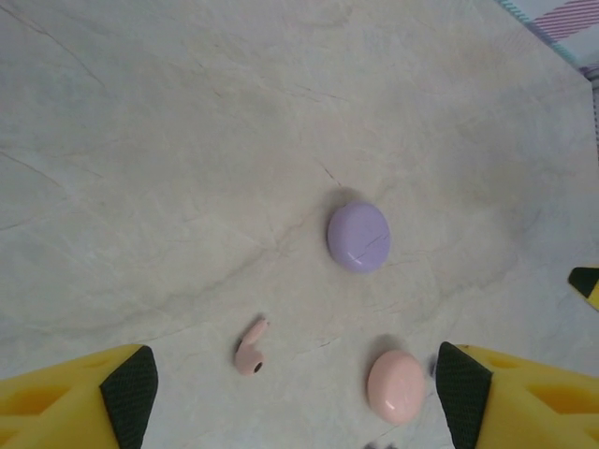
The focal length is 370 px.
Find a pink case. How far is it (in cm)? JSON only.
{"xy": [395, 386], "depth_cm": 24.9}
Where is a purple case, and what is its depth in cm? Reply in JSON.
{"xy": [358, 237], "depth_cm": 24.0}
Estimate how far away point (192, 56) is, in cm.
20.6
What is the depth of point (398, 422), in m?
0.251
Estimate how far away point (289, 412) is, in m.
0.221
